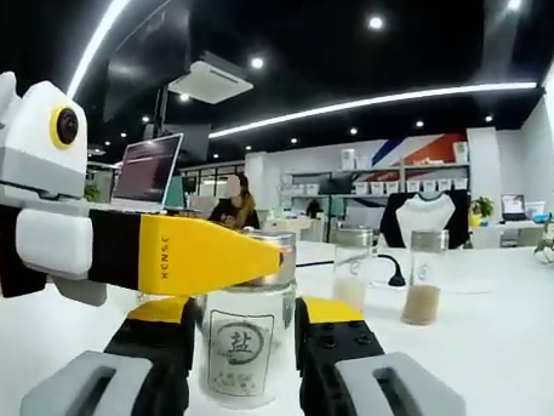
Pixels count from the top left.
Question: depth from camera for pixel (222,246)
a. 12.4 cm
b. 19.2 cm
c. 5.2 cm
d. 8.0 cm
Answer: d.

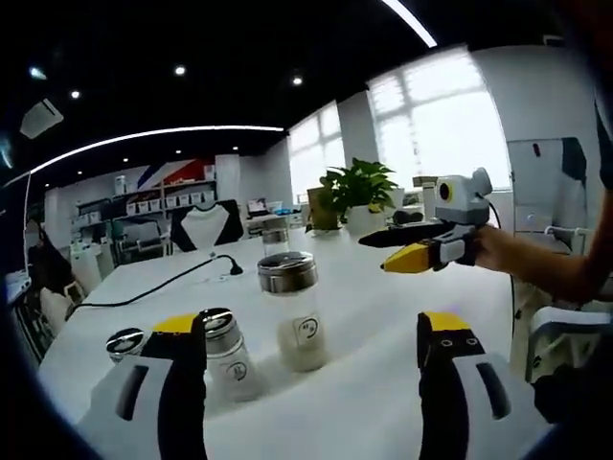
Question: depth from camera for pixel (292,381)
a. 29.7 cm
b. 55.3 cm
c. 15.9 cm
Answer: c.

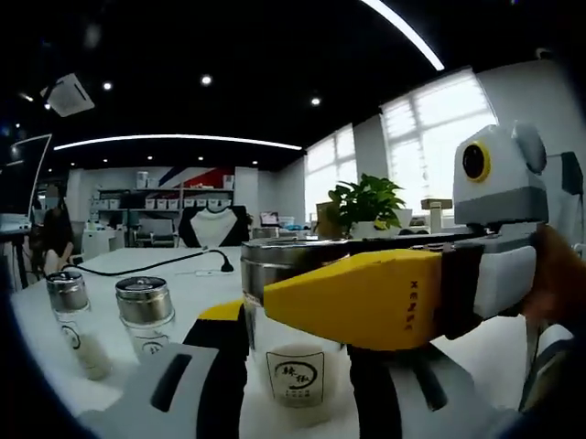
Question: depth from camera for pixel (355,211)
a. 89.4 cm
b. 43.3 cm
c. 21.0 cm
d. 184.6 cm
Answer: a.

